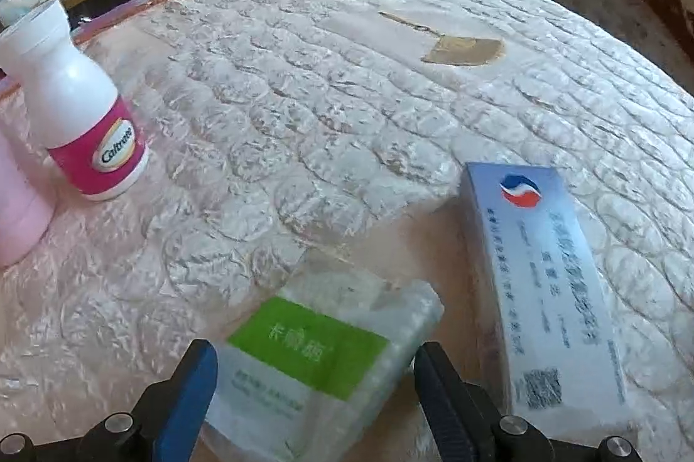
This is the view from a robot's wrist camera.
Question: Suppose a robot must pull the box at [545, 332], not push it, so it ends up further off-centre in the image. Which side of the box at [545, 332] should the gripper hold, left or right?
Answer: right

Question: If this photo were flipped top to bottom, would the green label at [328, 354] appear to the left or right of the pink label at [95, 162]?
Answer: right

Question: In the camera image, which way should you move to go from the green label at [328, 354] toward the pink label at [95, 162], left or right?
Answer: left

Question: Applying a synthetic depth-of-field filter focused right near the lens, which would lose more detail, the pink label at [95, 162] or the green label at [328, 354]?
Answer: the pink label

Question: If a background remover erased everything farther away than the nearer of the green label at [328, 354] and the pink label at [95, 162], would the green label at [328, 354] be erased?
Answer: no

